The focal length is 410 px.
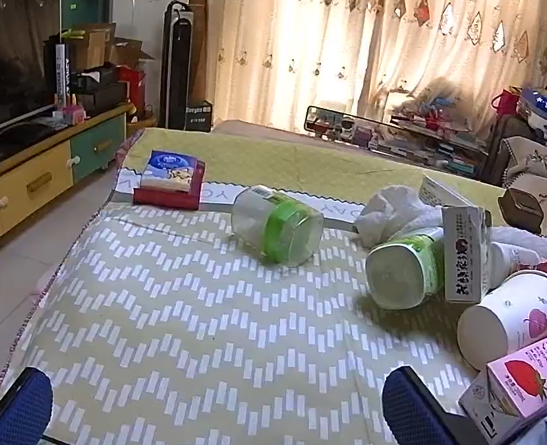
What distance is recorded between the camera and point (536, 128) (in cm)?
205.9

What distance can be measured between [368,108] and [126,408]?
2.961m

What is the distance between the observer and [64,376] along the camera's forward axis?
8.46 inches

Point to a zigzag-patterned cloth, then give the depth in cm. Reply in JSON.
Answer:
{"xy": [189, 356], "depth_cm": 25.2}

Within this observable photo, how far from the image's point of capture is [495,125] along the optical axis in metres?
2.484

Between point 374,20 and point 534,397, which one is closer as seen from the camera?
point 534,397

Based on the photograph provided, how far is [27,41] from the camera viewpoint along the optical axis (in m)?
1.525

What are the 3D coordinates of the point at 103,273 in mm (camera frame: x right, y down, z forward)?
(-134, 39, 299)

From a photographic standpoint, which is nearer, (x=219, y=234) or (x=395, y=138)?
(x=219, y=234)

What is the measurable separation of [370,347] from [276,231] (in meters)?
0.123

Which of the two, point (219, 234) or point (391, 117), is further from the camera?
point (391, 117)

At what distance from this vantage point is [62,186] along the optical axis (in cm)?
166.7

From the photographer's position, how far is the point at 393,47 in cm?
267.7

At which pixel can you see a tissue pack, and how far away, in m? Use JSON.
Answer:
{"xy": [172, 175], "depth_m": 0.415}

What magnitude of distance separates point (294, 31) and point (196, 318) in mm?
2804

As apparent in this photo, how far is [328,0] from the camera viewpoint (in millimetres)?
2571

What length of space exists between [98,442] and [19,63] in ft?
6.327

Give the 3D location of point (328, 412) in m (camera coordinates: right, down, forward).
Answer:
(0.037, 0.116, 0.231)

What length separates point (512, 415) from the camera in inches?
7.06
